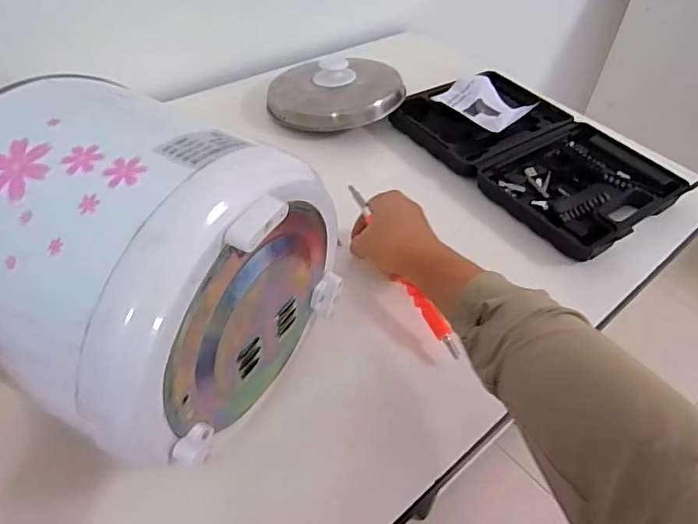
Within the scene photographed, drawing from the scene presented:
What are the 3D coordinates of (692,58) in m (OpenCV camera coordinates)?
(0.931, -0.550, 1.318)

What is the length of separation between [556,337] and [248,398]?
0.681ft

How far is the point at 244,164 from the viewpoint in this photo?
10.91 inches

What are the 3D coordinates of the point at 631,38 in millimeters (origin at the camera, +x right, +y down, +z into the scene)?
(817, -646, 1420)

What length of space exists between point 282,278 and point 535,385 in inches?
6.59

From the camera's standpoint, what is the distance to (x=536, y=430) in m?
0.292

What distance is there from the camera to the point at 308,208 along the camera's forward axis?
326 millimetres

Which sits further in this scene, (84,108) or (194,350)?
(84,108)

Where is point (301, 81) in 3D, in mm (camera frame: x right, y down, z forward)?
(-65, -247, 705)

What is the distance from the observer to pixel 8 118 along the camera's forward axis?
28.7 cm

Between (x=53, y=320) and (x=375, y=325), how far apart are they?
10.46 inches

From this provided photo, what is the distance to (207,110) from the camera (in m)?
0.688

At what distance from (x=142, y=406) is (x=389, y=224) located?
0.240m

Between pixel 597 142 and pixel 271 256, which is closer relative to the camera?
pixel 271 256

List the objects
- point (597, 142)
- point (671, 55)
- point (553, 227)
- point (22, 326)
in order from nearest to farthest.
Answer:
1. point (22, 326)
2. point (553, 227)
3. point (597, 142)
4. point (671, 55)

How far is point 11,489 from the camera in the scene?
35.8 cm

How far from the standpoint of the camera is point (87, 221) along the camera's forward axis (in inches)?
9.87

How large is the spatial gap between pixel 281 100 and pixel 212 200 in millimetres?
456

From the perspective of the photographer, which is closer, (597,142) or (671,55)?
(597,142)

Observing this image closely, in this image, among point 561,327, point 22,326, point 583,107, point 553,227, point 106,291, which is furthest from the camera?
point 583,107

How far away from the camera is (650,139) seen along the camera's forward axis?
1.460 m

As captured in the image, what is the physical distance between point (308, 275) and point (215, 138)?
4.64 inches

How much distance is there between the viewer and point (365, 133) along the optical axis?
0.697m
